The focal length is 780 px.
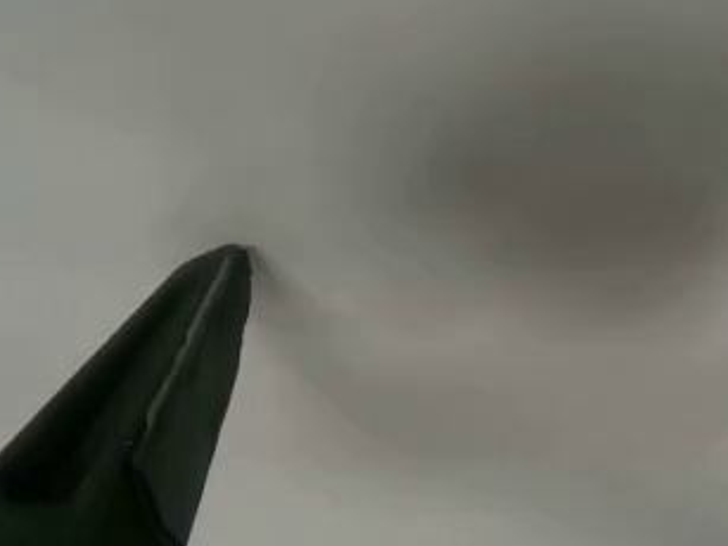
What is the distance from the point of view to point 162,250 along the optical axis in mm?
139

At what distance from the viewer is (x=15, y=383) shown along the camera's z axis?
0.165 meters

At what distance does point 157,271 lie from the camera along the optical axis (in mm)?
141

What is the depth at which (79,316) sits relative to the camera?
0.494ft

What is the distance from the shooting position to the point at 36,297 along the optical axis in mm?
148
